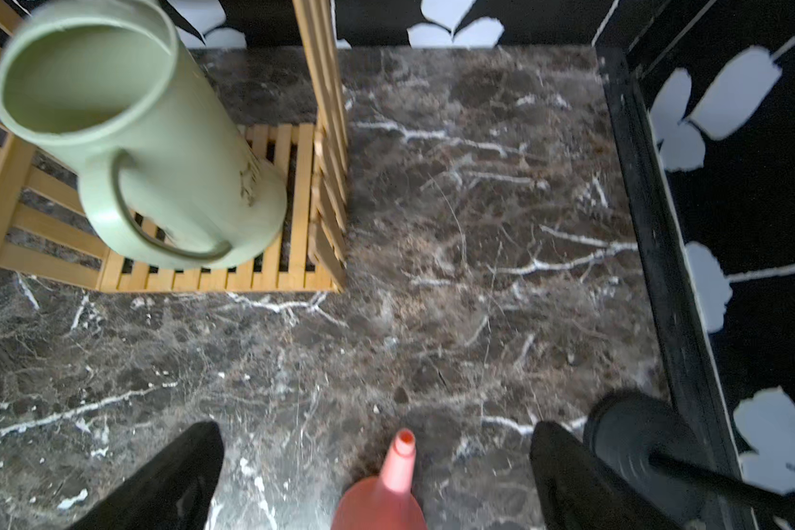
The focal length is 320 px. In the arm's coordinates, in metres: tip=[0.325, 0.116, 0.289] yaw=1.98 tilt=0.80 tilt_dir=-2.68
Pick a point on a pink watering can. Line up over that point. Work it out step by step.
Pink watering can: pixel (377, 502)
Spot straight below the gripper: (386, 389)
Offset right in the image: about -0.007 m
Offset up in the image: about -0.073 m
Image right, in the arm's axes = (cos(yaw), sin(yaw)) = (cos(1.98), sin(1.98)) = (-0.398, 0.917)
Image up, in the arm's axes = (-sin(yaw), cos(yaw)) = (-0.917, -0.398)
Move = offset right * image right + offset up * image up = -0.007 * (-0.398, 0.917) + (-0.073) * (-0.917, -0.398) = (0.070, 0.023) m
New position = tip + move = (0.325, 0.116) + (0.070, 0.023) = (0.395, 0.139) m
Length of the move = sqrt(0.070^2 + 0.023^2) = 0.074 m
Lined up before moving (within 0.02 m)? 0.074 >= 0.02, so no
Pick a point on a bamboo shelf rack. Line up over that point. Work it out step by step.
Bamboo shelf rack: pixel (320, 164)
Spot straight below the gripper: (386, 389)
Offset right in the image: about -0.049 m
Offset up in the image: about 0.163 m
Image right, in the arm's axes = (cos(yaw), sin(yaw)) = (cos(1.98), sin(1.98)) = (-0.398, 0.917)
Image up, in the arm's axes = (-sin(yaw), cos(yaw)) = (-0.917, -0.398)
Move = offset right * image right + offset up * image up = -0.049 * (-0.398, 0.917) + 0.163 * (-0.917, -0.398) = (-0.130, -0.110) m
New position = tip + move = (0.325, 0.116) + (-0.130, -0.110) = (0.195, 0.006) m
Length of the move = sqrt((-0.130)^2 + (-0.110)^2) = 0.170 m
Lined up before moving (within 0.02 m)? 0.170 >= 0.02, so no
